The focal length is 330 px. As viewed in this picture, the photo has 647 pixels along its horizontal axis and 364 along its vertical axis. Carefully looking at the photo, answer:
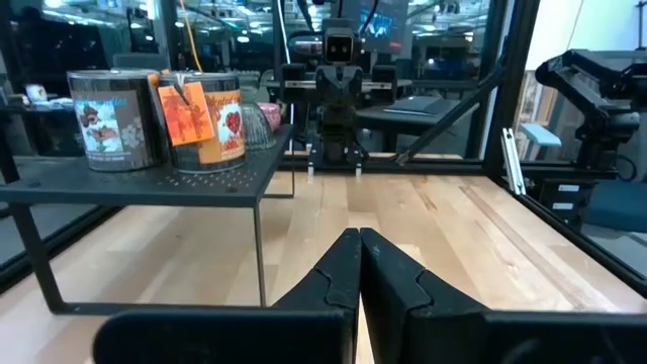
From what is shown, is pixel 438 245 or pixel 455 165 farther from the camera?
pixel 455 165

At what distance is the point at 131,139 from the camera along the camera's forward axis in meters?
0.314

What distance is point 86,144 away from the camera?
0.311 meters

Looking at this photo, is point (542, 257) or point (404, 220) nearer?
point (542, 257)

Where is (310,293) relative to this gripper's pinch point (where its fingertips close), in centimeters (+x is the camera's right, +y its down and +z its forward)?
(-1.3, 0.2, -4.7)

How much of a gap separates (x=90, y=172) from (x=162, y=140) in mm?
72

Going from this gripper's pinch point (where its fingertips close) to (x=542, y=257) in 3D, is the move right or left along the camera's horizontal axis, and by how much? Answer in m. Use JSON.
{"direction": "right", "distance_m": 0.284}

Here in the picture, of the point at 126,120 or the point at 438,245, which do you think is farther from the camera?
the point at 438,245

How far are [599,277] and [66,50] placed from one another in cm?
426.4

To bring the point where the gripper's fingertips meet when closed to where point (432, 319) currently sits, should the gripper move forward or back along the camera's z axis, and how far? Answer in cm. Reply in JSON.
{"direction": "back", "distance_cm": 6.0}

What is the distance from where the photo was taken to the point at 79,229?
462mm

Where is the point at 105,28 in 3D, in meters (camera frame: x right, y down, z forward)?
(-2.169, -1.537, 3.176)

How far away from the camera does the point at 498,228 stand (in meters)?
0.518

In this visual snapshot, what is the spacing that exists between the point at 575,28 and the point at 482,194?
301.9 cm

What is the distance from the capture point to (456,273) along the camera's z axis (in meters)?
0.403

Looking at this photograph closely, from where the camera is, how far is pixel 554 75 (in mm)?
875

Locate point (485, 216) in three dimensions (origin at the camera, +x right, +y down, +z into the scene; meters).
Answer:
(0.270, 0.053, 0.552)

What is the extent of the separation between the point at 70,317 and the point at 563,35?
3.565 m

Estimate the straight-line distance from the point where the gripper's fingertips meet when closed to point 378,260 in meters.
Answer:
0.029

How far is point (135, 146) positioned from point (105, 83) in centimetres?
6.1

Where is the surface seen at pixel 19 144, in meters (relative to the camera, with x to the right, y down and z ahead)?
(-2.997, -0.403, 3.163)

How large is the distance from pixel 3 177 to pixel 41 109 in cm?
86.8

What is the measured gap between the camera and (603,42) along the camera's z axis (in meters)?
2.763

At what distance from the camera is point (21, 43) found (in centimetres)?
309.5

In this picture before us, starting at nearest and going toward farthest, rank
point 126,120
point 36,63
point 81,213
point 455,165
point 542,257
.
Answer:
point 126,120, point 542,257, point 81,213, point 455,165, point 36,63

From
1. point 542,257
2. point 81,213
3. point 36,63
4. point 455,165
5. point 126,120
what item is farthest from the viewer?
point 36,63

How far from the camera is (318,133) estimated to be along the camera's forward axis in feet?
2.547
